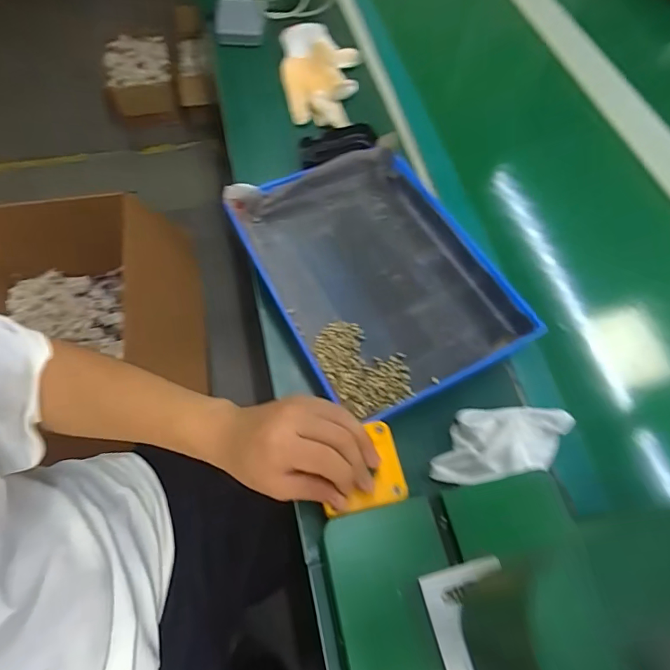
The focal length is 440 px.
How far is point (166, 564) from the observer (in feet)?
1.601

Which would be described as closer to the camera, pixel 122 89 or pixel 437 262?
pixel 437 262

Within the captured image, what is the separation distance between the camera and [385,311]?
499 mm

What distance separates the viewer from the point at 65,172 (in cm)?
171.8

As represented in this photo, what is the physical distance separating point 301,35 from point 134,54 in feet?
4.509

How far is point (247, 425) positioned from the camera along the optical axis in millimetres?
353

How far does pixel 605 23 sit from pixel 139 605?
1.552m

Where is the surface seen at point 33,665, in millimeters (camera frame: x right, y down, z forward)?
(-215, 235, 313)

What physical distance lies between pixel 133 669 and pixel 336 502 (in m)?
0.262

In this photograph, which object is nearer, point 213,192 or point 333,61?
point 333,61

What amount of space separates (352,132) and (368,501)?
0.511 m

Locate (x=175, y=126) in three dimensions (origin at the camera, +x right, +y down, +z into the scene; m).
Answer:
(-0.635, -0.831, 1.752)

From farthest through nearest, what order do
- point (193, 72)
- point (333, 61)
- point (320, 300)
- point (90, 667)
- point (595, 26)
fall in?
point (193, 72), point (595, 26), point (333, 61), point (320, 300), point (90, 667)

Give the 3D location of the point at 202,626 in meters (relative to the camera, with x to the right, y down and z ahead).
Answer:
(-0.159, 0.349, 0.526)

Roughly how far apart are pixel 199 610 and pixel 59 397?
31.4 cm

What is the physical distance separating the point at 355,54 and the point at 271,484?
2.288ft

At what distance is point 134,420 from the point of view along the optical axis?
40.5 cm

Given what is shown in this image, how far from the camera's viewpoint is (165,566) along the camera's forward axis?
0.486m

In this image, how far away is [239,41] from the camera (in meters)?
0.754

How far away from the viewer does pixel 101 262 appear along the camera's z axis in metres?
1.283

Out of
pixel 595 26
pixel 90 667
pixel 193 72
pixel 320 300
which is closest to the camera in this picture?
pixel 90 667

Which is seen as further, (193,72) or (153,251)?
(193,72)

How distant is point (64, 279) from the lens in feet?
4.196
